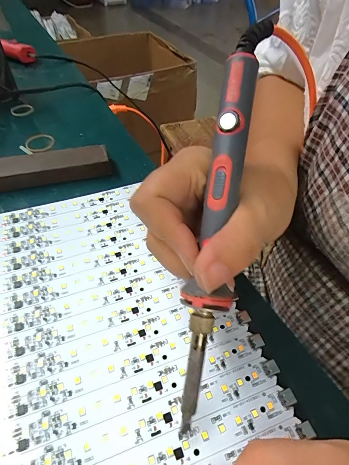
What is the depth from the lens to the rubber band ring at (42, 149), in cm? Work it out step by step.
Edges: (25, 146), (55, 140)
Real size across the view ≈ 3.6 cm
Size in pixels = √((55 − 25)² + (146 − 140)²) = 31 px
Focal length ≈ 300 px
Depth = focal length × real size / size in pixels = 300 × 3.6 / 31 = 34.8 cm
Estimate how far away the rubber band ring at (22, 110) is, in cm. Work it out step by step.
Edges: (10, 113), (33, 107)
Real size across the view ≈ 3.1 cm
Size in pixels = √((33 − 10)² + (113 − 107)²) = 24 px
Depth = focal length × real size / size in pixels = 300 × 3.1 / 24 = 38.8 cm
